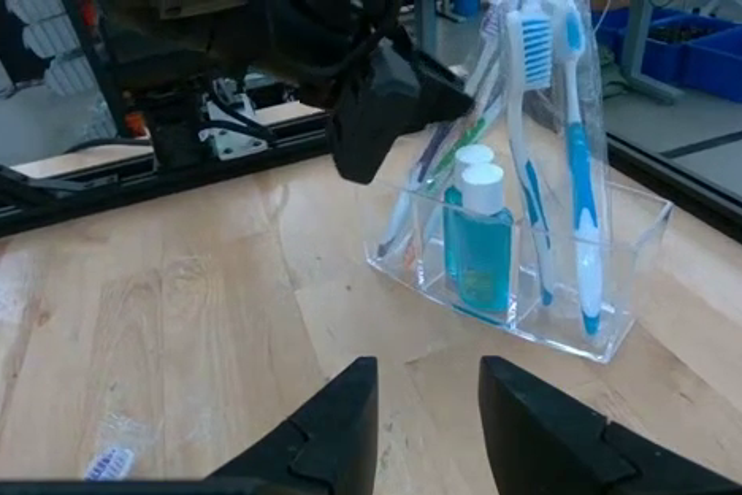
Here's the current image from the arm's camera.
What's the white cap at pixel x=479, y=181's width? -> ~0.9 in
